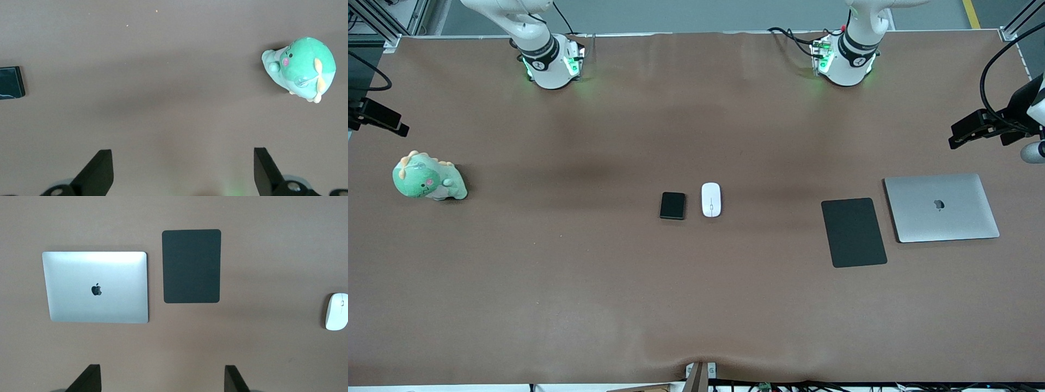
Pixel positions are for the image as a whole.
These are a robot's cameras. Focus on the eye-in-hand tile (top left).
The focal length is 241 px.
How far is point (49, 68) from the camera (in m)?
0.627
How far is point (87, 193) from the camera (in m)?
0.117
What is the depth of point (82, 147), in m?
0.677
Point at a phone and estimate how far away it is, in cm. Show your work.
Location: (11, 83)
Endpoints: (10, 66), (12, 98)
Size in the image = √((12 − 10)² + (98 − 66)²) = 32 px
Physical size ≈ 8.6 cm
Distance from the camera = focal length × physical size / size in the image = 241 × 8.6 / 32 = 64.8 cm
